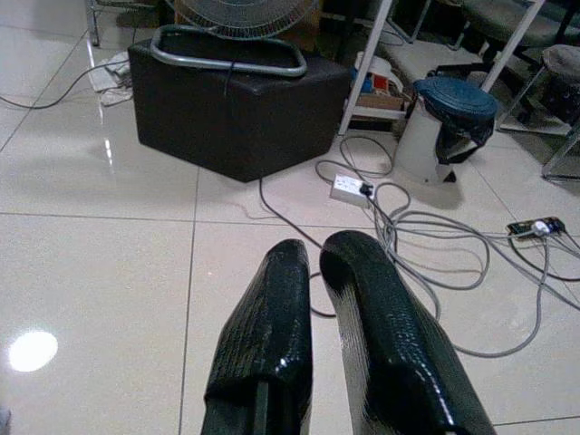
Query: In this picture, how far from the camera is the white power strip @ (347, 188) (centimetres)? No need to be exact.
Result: 119 cm from the camera.
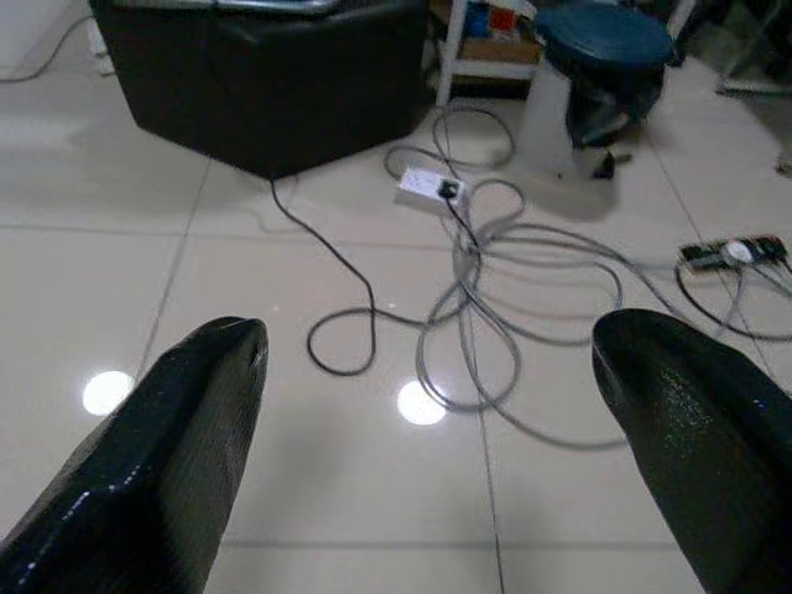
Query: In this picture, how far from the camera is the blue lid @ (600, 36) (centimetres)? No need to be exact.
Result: 97 cm from the camera.
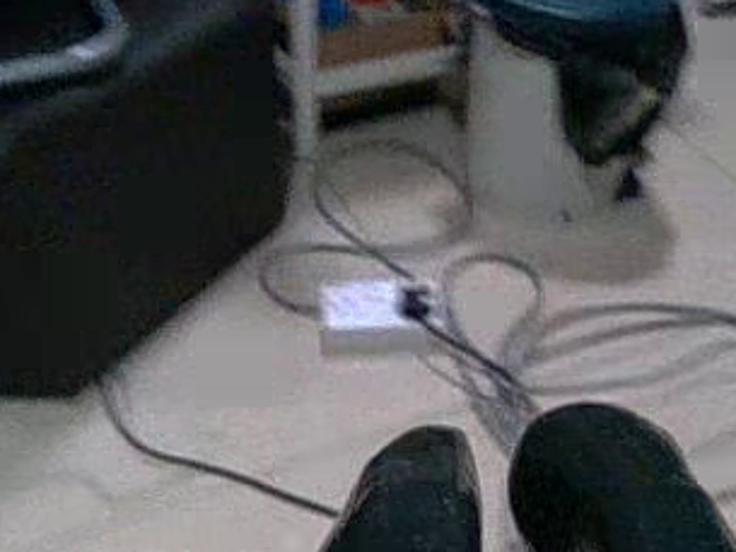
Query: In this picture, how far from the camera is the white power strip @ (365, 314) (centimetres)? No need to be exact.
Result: 112 cm from the camera.
